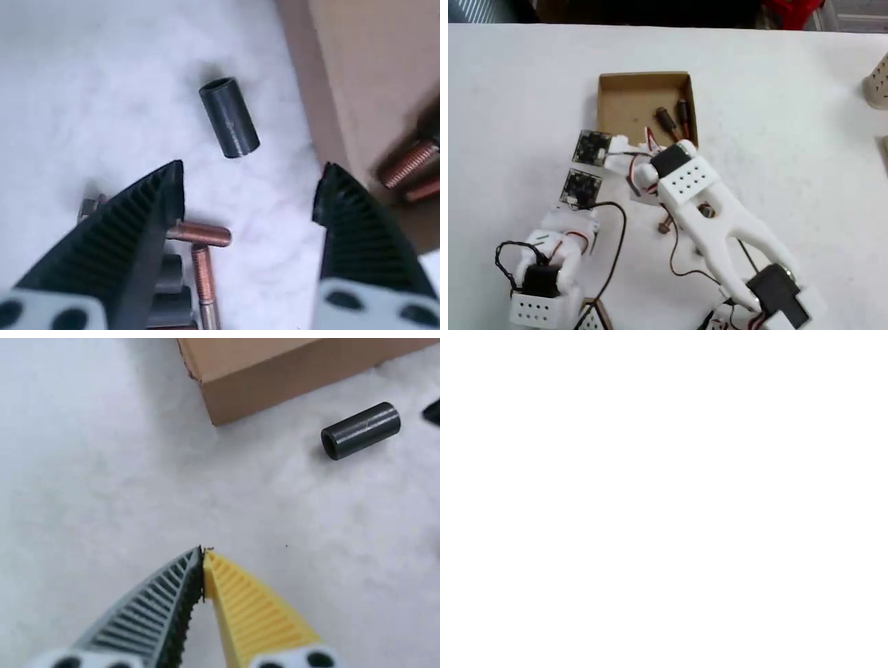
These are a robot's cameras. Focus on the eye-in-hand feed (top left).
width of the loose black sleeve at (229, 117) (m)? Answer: Roughly 0.017 meters
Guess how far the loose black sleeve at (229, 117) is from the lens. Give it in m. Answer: Roughly 0.178 meters
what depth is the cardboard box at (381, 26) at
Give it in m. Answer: Roughly 0.198 meters
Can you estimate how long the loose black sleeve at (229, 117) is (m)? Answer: Roughly 0.036 meters
